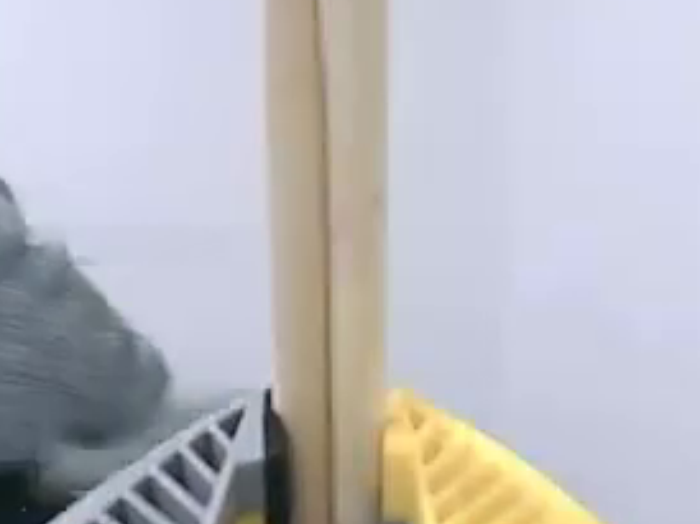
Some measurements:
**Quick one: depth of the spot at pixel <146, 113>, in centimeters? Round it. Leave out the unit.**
145

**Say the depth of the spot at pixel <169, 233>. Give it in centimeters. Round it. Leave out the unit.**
148

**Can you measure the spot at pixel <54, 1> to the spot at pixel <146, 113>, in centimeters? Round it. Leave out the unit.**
17

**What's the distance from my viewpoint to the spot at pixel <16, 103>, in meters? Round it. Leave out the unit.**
1.39

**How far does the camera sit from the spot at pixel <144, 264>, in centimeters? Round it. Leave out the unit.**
147

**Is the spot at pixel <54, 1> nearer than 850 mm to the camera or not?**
No.

